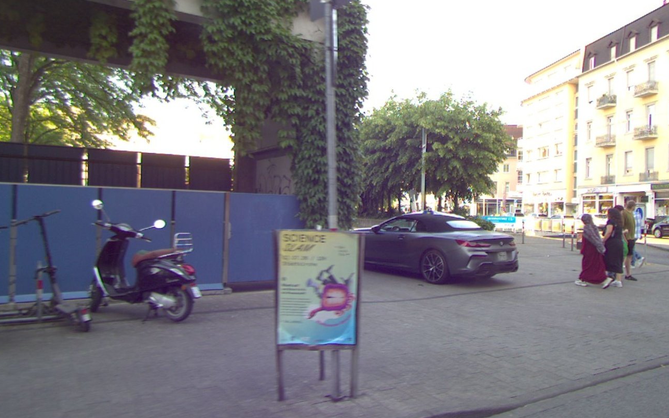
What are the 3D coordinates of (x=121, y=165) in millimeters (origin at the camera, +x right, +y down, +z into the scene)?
(-4511, -900, 11042)

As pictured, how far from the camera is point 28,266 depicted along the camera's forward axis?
22.7 feet

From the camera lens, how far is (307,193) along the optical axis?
8.82 m

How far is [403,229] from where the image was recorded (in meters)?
11.1

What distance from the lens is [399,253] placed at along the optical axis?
11.1 meters

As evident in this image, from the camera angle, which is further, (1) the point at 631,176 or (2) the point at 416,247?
(1) the point at 631,176

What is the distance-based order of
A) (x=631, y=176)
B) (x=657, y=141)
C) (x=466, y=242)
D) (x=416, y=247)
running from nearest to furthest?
(x=466, y=242) → (x=416, y=247) → (x=657, y=141) → (x=631, y=176)

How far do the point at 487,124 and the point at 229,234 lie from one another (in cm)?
1783

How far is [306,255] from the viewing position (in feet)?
12.9

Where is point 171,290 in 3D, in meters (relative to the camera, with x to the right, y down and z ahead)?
(-1.99, 0.95, 6.34)

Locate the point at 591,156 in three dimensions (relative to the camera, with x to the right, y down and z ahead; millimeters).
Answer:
(28472, -5602, 55283)

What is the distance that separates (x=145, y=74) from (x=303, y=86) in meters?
2.69

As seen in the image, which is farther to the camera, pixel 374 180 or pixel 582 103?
pixel 582 103

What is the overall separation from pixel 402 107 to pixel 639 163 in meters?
33.8

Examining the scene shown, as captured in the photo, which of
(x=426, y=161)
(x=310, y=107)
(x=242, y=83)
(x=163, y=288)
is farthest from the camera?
(x=426, y=161)

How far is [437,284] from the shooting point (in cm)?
1002

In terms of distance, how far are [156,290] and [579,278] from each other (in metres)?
8.47

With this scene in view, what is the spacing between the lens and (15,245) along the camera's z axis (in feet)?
22.5

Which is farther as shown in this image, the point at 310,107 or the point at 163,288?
the point at 310,107

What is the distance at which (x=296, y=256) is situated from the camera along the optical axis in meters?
3.93

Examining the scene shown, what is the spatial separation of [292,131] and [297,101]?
1.98 feet

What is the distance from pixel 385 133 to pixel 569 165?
140ft

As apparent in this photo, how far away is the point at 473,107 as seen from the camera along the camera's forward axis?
2449cm
